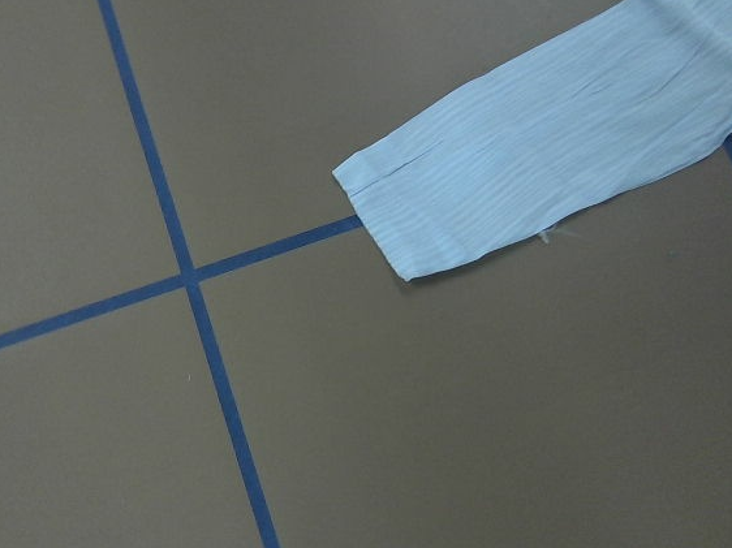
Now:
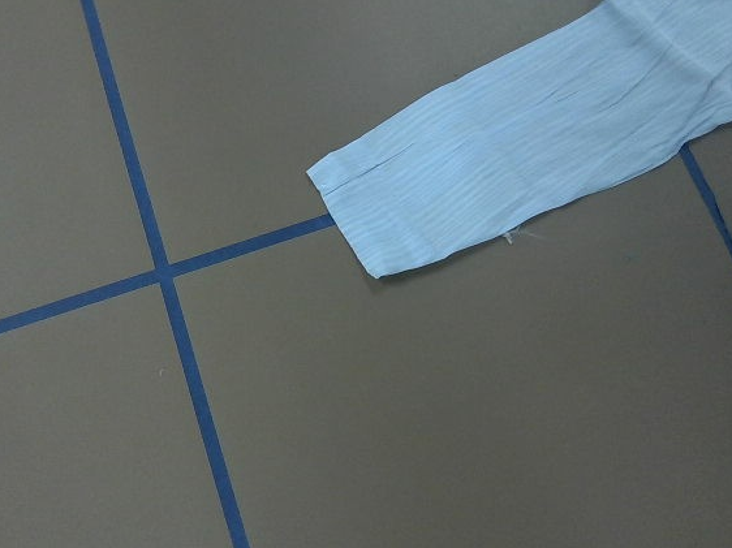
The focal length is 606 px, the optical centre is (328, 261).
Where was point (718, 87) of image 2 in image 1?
out of view
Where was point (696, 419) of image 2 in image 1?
out of view
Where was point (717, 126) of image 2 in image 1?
out of view
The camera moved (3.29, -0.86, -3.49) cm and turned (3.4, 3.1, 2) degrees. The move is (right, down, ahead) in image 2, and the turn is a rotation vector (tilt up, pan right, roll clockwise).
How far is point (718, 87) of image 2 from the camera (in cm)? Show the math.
Same point in image 1: out of view, so can't triangulate
Depth ≈ 47.2 cm
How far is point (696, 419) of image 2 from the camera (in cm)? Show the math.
Same point in image 1: out of view, so can't triangulate
Depth ≈ 41.8 cm
